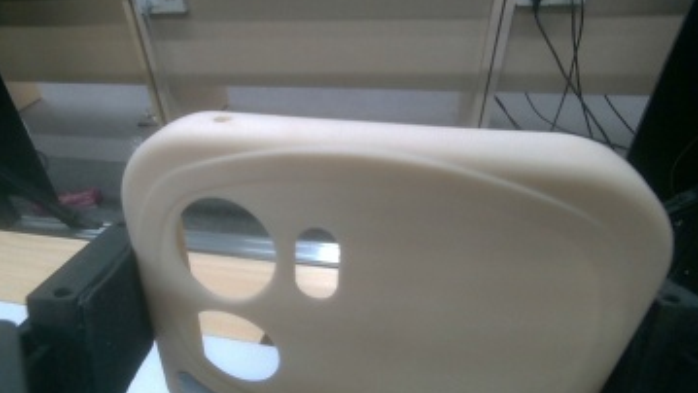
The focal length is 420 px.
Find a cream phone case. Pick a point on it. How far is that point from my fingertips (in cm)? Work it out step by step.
Where the fingertips would meet: at (332, 227), depth ≈ 11.2 cm
Cream phone case: at (413, 281), depth ≈ 6.7 cm
Forward = object depth - fingertip depth = 6.7 - 11.2 = -4.5 cm
Right of the fingertips ≈ 0.9 cm
Down from the fingertips ≈ 0.6 cm
Distance = sqrt(forward^2 + right^2 + down^2) = sqrt((-4.5)^2 + 0.9^2 + 0.6^2) = 4.6 cm
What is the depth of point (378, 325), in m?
0.072
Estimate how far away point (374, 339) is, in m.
0.073
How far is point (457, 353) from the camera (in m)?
0.070
